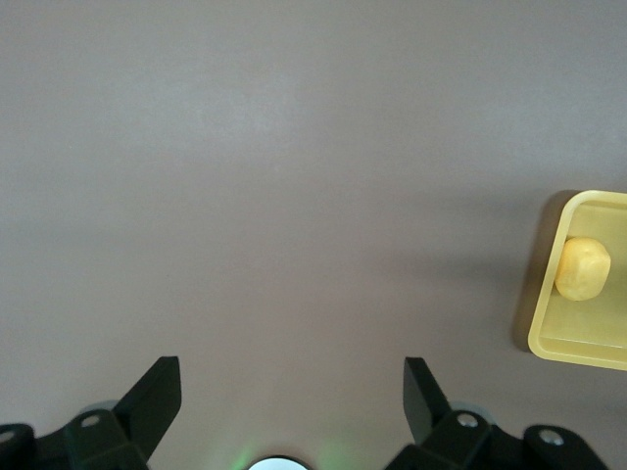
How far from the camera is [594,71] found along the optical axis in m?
0.50

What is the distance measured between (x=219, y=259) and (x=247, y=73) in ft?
0.94

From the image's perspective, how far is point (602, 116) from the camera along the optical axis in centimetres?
51.2

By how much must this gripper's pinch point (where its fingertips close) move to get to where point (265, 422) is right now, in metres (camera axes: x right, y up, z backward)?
(-0.080, -0.265, -0.510)

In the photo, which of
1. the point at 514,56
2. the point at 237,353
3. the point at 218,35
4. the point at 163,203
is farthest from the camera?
the point at 237,353

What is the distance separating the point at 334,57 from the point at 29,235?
22.96 inches

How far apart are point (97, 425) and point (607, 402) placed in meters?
0.75

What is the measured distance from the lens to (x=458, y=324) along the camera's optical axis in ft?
1.96

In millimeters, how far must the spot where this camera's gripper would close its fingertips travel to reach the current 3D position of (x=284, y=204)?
438

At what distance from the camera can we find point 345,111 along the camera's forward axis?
54.7cm

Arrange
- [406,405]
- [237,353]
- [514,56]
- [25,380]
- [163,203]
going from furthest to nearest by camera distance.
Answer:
[25,380] → [237,353] → [163,203] → [514,56] → [406,405]

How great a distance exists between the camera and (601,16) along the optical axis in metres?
0.49

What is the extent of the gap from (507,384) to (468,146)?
0.39 meters

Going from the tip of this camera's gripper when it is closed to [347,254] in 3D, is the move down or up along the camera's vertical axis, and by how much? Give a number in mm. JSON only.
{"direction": "up", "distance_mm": 39}

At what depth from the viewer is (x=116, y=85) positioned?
0.57 metres

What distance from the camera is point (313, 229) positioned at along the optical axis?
58.9cm

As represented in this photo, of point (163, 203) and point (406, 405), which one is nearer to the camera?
point (406, 405)

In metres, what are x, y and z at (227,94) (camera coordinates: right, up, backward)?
(-0.131, 0.214, -0.558)

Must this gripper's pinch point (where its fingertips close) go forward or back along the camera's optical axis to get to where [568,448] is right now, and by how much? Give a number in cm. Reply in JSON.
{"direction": "back", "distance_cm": 7.3}

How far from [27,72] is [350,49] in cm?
49.3

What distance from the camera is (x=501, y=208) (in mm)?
553

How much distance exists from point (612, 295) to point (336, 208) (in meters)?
0.43

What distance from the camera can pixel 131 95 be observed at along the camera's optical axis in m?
0.57

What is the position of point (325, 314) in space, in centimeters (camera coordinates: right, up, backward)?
(1.5, -12.3, -61.8)

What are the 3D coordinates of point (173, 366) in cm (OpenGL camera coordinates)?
(-5.5, -4.9, -14.5)

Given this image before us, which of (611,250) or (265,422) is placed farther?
(265,422)
